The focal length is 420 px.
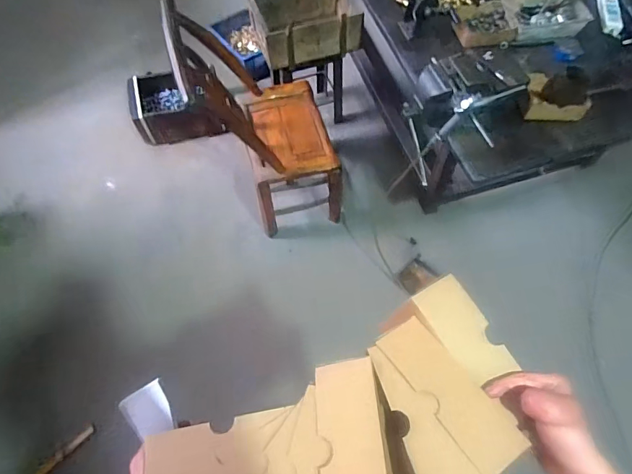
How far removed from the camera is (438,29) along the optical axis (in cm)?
123.5

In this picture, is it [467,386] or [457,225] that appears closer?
[467,386]

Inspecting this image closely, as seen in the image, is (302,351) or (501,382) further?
(302,351)

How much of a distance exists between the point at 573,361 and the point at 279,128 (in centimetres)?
143.7

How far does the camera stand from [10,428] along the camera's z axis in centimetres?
153.9

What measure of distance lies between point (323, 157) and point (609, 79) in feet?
2.990

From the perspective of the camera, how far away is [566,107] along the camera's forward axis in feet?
3.619

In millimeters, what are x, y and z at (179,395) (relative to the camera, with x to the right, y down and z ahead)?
(-477, 564, 1538)

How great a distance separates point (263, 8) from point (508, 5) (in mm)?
852

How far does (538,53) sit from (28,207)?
199.3 centimetres

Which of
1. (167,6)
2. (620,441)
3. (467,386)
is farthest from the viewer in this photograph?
(620,441)

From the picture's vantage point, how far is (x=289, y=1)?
1599 mm

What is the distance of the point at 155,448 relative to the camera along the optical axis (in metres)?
0.423

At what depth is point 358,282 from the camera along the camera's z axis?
1626mm

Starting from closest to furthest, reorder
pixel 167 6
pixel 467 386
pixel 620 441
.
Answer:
pixel 467 386 → pixel 167 6 → pixel 620 441

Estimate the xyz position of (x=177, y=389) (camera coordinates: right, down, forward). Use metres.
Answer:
(-0.488, 0.545, 1.550)

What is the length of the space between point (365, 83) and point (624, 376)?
66.72 inches

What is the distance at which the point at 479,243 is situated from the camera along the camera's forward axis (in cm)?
172.9

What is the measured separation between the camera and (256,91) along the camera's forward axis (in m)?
1.545

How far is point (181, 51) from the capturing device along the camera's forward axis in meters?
1.124

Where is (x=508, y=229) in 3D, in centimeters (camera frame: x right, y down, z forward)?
(81.9, -3.1, 172.9)

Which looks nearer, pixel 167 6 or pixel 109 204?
pixel 167 6

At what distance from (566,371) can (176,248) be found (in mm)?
1629
